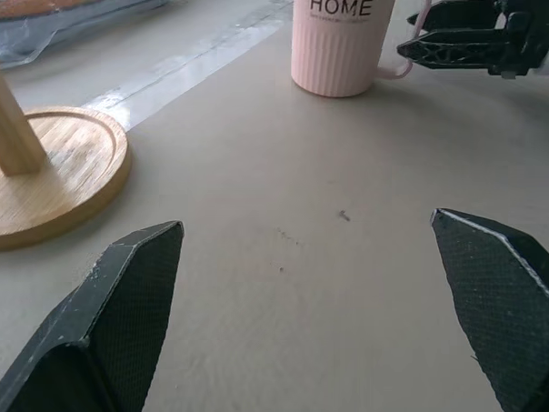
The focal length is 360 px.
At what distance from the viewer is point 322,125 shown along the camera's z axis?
267 mm

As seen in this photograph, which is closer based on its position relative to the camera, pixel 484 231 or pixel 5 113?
pixel 484 231

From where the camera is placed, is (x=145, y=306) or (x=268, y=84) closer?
(x=145, y=306)

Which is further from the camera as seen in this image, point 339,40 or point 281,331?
point 339,40

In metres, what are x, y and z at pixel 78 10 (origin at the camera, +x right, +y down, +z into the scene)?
(-0.195, -0.195, 0.357)

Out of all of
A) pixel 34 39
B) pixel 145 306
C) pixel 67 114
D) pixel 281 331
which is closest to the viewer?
pixel 145 306

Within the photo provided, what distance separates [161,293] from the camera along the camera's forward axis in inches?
3.33

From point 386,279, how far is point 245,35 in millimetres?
315

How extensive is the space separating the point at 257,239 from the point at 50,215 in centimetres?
10.9

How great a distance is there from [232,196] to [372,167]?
0.092 m

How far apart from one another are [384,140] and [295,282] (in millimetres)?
133

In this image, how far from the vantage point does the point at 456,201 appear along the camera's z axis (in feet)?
0.686

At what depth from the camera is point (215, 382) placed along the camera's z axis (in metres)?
0.142

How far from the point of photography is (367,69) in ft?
0.920

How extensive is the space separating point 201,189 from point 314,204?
69mm

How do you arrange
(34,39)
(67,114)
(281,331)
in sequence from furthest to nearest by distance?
(34,39) > (67,114) > (281,331)

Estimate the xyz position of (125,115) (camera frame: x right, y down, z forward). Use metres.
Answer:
(-0.113, -0.068, 0.272)

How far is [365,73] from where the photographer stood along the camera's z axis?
28.3 centimetres

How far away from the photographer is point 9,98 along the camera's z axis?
19.0cm

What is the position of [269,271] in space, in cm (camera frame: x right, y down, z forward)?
(-0.2, 3.3, 17.9)

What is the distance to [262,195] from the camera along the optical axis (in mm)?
215

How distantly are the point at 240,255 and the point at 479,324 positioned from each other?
0.405ft

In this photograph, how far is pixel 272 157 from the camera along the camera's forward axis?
0.785 ft
